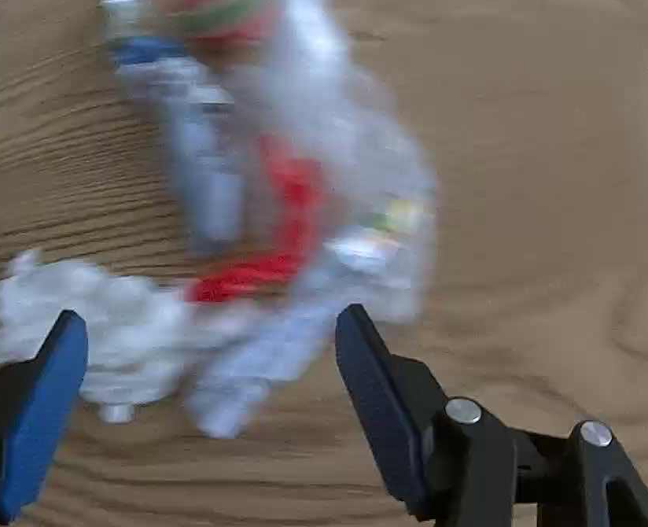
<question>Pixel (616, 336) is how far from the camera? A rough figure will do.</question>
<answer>Around 158 mm.</answer>
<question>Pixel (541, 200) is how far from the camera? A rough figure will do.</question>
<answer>Around 184 mm.</answer>
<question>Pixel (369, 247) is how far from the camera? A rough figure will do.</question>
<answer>Around 161 mm.</answer>
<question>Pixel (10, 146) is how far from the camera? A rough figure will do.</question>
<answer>Around 238 mm.</answer>
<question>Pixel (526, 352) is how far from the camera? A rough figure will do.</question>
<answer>Around 161 mm.</answer>
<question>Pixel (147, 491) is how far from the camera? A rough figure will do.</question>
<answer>Around 152 mm.</answer>
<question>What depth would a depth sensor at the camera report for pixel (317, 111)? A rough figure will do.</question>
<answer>Around 177 mm.</answer>
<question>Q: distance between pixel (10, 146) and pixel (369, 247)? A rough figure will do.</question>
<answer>Around 224 mm.</answer>
